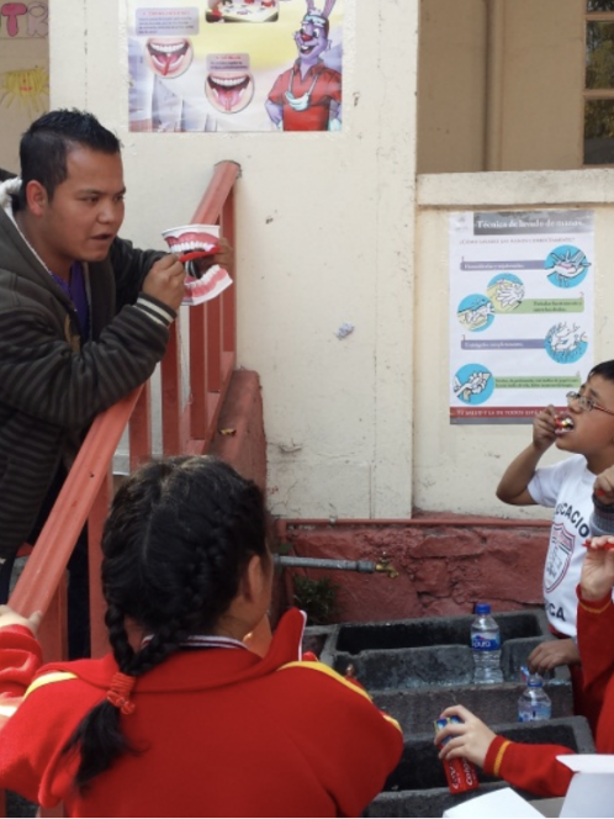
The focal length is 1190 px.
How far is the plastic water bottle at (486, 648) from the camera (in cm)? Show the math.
Opposite edges: (483, 603), (488, 683)
True span ≈ 25.6 cm
Span in pixels = √((488 - 483)² + (683 - 603)²) = 80 px
Distance from the camera = focal length · true span / span in pixels = 1190 · 25.6 / 80 = 380.8 cm
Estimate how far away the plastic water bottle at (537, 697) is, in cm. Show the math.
Opposite edges: (525, 666), (525, 722)
True span ≈ 15.7 cm
Span in pixels = 722 - 666 = 56 px
Distance from the camera = focal length · true span / span in pixels = 1190 · 15.7 / 56 = 333.6 cm
